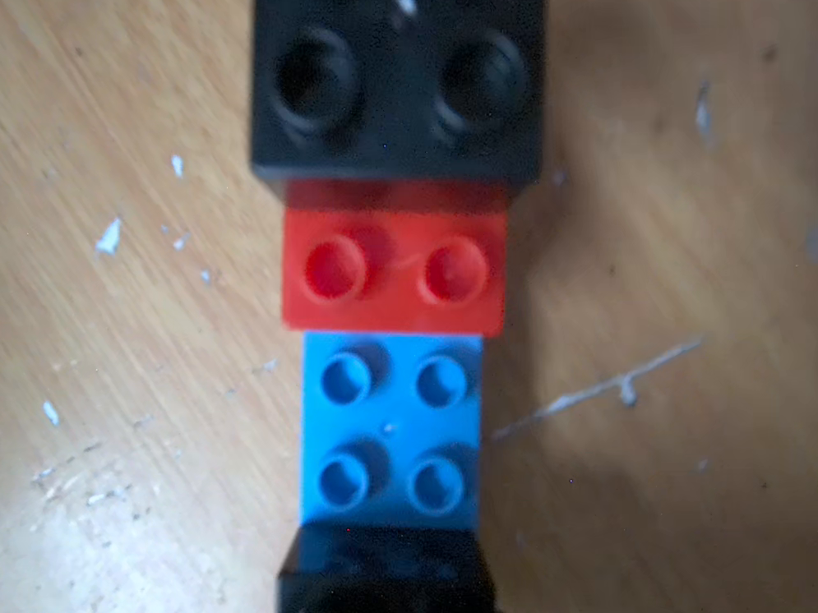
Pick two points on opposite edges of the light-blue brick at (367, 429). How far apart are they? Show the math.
True size: about 2.8 cm
Edges: (303, 428), (479, 432)
Size in pixels = sqrt((479 - 303)^2 + (432 - 428)^2) = 176 px
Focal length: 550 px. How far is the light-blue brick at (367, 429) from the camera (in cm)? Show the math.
Depth = focal length * true size / size in pixels = 550 * 2.8 / 176 = 8.8 cm
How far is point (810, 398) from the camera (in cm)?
11.2
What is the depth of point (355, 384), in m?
0.089
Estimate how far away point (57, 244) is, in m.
0.123
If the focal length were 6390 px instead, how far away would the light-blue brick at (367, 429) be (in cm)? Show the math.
Depth = focal length * true size / size in pixels = 6390 * 2.8 / 176 = 101.7 cm
